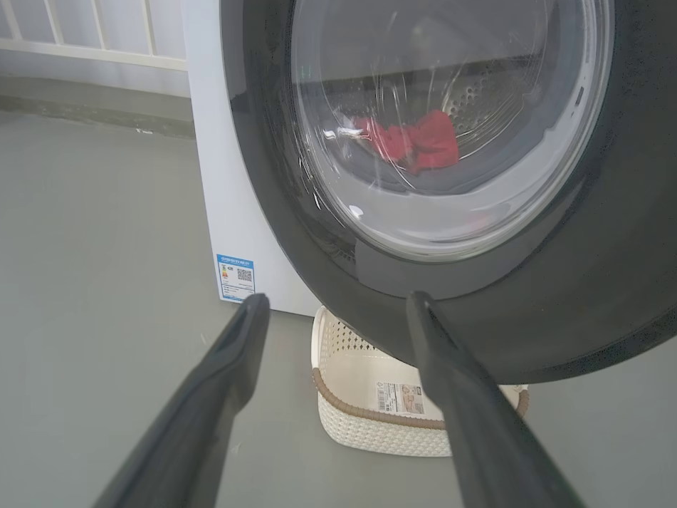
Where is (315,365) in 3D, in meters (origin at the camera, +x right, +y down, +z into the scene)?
(-0.029, 0.147, 0.447)

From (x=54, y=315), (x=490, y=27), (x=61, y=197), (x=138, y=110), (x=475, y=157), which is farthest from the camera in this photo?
(x=138, y=110)

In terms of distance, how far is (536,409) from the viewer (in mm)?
594

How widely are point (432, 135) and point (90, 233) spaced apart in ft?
2.698

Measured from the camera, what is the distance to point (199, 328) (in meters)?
0.657

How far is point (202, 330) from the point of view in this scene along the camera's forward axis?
65.2cm

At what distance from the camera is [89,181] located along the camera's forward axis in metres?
1.016

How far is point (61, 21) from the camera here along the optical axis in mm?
1222

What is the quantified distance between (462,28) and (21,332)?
0.857 m

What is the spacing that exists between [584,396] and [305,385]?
0.524 meters

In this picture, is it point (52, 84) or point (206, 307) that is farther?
point (52, 84)

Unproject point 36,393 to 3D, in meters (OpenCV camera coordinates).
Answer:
(-0.477, 0.220, 0.521)

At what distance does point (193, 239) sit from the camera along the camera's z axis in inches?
33.87

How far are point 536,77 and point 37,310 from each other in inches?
35.83

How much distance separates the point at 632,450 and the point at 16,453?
955 millimetres

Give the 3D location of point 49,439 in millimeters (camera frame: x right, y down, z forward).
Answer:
(-417, 267, 471)

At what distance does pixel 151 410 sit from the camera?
520 mm

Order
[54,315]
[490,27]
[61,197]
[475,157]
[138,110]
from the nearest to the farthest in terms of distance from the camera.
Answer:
[490,27]
[475,157]
[54,315]
[61,197]
[138,110]

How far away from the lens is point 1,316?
0.625 metres

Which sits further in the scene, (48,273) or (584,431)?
(48,273)

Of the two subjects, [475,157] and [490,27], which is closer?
[490,27]

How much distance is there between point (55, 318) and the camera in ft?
2.081

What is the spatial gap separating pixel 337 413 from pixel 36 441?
1.439 feet
